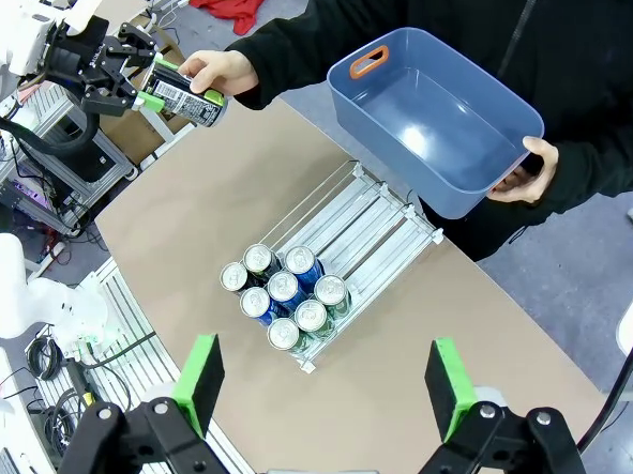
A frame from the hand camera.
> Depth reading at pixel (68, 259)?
77.4 inches
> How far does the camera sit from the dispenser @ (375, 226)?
31.0 inches
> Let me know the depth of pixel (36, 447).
31.7 inches
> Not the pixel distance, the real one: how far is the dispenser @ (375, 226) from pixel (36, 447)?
45.8 inches
